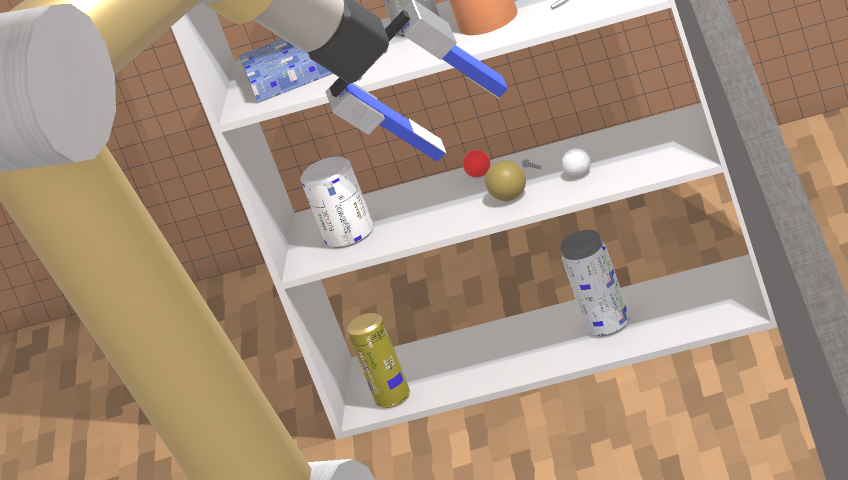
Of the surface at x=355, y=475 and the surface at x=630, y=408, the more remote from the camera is the surface at x=630, y=408.
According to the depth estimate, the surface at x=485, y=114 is 478 cm from the camera.
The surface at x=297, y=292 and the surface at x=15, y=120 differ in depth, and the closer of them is the surface at x=15, y=120.
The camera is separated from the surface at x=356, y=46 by 261 cm.
